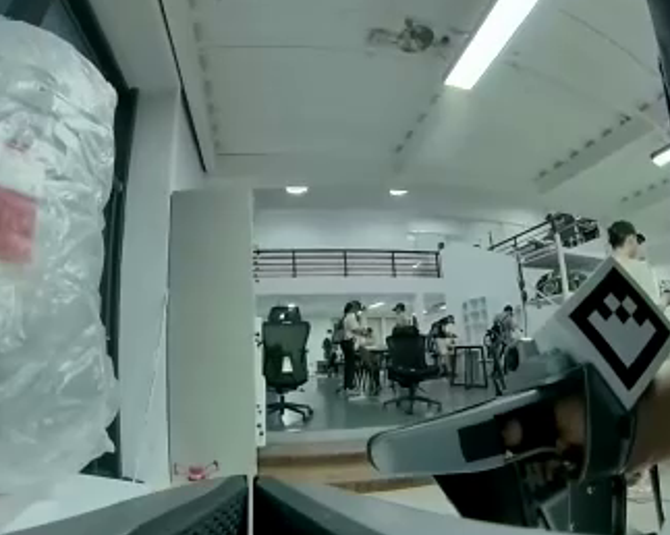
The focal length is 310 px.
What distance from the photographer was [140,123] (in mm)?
1642

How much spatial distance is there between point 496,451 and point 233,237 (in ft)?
5.083

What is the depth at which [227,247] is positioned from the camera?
1.532 metres

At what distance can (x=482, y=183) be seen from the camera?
153.60 inches

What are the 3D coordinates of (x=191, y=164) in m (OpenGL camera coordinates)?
(-1.071, 0.846, -2.280)

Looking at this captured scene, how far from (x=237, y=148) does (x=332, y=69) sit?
4.131 ft

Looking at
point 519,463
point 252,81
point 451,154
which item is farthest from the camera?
point 451,154

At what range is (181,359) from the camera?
1.319 metres

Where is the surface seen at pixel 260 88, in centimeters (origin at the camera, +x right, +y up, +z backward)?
(-51.3, 142.8, -233.2)

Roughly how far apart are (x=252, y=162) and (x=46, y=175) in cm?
325.6

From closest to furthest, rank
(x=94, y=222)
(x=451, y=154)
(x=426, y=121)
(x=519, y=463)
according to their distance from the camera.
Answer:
(x=519, y=463) → (x=94, y=222) → (x=426, y=121) → (x=451, y=154)

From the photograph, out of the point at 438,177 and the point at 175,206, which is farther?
the point at 438,177

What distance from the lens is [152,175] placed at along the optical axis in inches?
61.31

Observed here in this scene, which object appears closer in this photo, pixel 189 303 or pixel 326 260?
pixel 189 303

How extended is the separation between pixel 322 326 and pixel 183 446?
3.154 meters

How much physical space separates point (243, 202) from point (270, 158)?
6.084 ft

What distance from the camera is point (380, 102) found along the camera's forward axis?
2.658 m

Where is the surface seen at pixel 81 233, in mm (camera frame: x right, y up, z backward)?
(-228, 42, -232)

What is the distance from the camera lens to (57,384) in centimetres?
15.9

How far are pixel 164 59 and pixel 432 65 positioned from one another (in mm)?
1827

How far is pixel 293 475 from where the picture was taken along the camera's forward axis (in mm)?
2064

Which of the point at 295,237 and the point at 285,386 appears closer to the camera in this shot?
the point at 285,386

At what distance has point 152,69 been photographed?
1.616m
